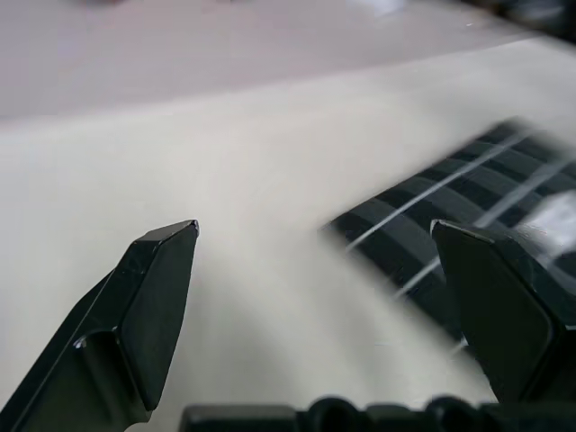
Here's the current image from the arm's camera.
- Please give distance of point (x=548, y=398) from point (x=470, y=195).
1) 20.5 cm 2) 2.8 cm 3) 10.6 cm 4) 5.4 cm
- 1
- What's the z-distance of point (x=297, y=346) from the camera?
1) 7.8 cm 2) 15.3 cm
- 2
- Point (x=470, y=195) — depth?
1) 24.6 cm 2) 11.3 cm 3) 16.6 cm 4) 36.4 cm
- 1
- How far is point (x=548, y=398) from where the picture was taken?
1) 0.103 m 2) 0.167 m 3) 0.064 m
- 3
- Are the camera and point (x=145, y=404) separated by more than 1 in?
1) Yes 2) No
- 1
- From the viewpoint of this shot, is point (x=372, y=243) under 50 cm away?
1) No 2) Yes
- 2
